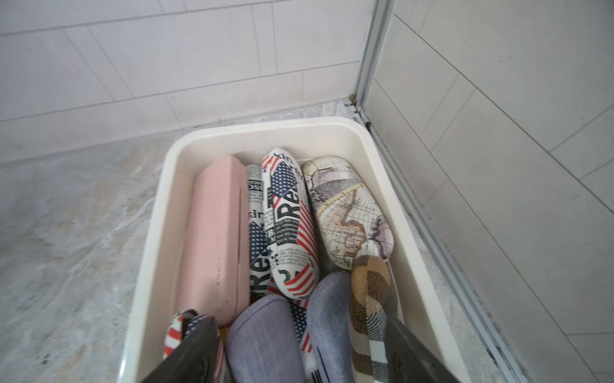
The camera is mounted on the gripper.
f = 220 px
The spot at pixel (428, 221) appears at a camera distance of 431 mm.
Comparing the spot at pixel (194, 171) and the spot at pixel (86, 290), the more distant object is the spot at pixel (86, 290).
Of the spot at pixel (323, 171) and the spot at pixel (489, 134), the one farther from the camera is the spot at pixel (489, 134).
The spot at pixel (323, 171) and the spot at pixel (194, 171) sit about 156 mm from each other.
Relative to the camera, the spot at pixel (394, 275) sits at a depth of 204 mm.
